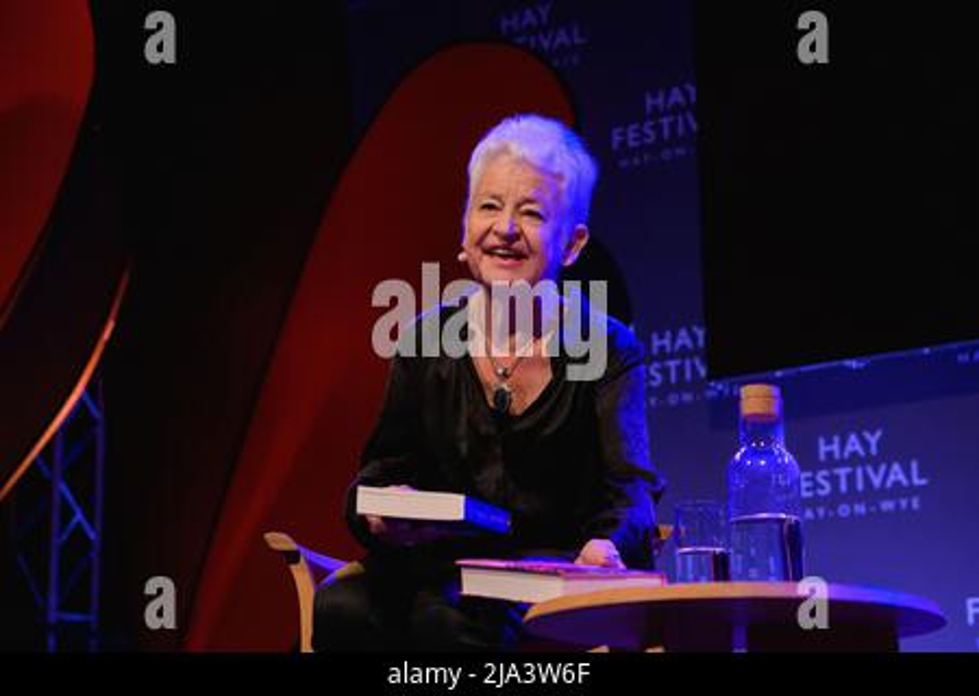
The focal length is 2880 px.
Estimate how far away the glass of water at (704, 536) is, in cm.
532.8
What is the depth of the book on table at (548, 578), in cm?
482.0
